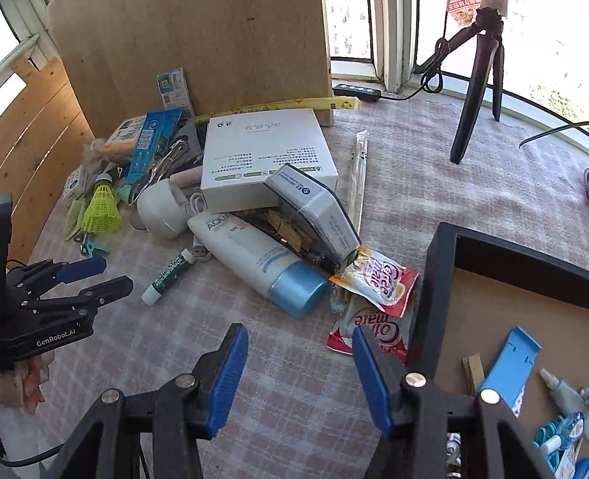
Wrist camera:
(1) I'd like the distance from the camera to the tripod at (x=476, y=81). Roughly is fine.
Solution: approx. 19 cm
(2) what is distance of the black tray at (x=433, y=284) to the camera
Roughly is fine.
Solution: approx. 16 cm
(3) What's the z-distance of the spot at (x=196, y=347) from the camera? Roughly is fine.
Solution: approx. 21 cm
